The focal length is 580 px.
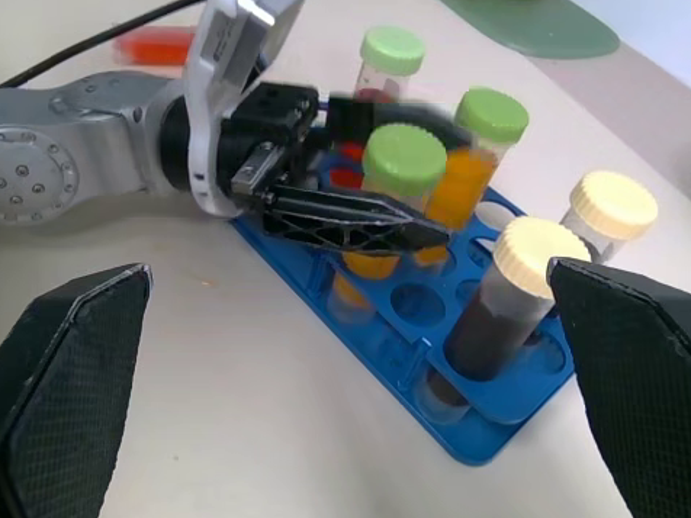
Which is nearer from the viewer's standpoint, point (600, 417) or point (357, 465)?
point (600, 417)

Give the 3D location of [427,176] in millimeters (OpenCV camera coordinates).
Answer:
(34, -35, 242)

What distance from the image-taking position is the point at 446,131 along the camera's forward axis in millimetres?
294

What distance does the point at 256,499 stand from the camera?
241mm

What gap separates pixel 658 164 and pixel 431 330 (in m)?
0.37

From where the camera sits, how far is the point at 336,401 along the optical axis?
0.931 feet

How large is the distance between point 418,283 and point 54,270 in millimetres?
188

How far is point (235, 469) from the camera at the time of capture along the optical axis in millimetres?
247

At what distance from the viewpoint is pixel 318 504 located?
0.25m

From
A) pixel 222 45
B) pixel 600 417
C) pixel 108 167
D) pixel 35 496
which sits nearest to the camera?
pixel 35 496

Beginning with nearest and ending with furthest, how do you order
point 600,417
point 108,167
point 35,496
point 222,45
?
point 35,496, point 600,417, point 222,45, point 108,167

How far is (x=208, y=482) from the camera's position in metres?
0.24

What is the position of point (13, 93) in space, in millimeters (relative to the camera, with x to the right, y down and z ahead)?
(-152, -76, 250)

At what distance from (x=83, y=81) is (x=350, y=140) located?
13.8 cm

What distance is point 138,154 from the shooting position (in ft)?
0.86

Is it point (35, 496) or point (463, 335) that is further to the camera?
point (463, 335)

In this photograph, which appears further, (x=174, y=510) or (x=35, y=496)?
(x=174, y=510)

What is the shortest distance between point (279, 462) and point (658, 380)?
20.6 centimetres

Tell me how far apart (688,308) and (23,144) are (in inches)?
9.75

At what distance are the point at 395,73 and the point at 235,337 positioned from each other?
164 mm

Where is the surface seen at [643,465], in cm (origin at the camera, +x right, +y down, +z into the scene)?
(3.8, 2.7, 7.8)

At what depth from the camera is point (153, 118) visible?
0.25m

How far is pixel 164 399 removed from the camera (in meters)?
0.26
